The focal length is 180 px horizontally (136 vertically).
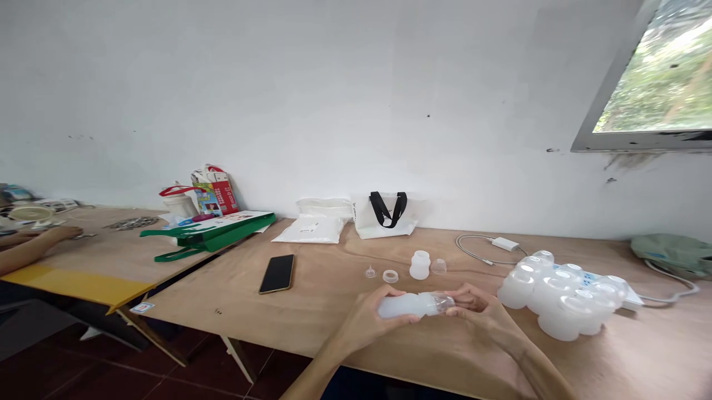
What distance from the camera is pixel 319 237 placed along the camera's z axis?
68.7 centimetres

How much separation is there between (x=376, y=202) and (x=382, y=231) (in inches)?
7.53

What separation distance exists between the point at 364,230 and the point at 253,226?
513 millimetres

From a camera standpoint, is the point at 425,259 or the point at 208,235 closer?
the point at 425,259

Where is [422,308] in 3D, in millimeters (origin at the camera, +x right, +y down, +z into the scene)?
(105, 242, 305)

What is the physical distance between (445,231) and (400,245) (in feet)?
0.752

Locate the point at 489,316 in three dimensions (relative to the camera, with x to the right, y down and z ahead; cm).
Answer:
(21.2, 25.0, 29.2)

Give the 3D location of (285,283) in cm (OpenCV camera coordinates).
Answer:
(-21.4, 30.5, 50.3)

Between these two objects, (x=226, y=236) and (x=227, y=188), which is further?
(x=227, y=188)

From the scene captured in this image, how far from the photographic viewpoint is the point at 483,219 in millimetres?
758

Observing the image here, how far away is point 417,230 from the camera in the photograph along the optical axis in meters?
0.782

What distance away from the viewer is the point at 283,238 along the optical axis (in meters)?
0.720

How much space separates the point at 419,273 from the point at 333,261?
0.273m

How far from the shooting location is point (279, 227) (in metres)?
0.863

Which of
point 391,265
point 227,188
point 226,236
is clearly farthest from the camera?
point 227,188

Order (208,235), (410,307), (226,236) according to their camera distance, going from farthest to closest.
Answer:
(226,236) → (208,235) → (410,307)

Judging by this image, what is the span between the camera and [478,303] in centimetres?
32.1

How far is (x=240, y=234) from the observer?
2.474ft

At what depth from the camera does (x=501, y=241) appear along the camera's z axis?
0.661 metres

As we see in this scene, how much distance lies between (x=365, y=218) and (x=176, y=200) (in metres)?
0.976

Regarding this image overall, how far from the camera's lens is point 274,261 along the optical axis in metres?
0.589

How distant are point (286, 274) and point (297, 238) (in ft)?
0.648
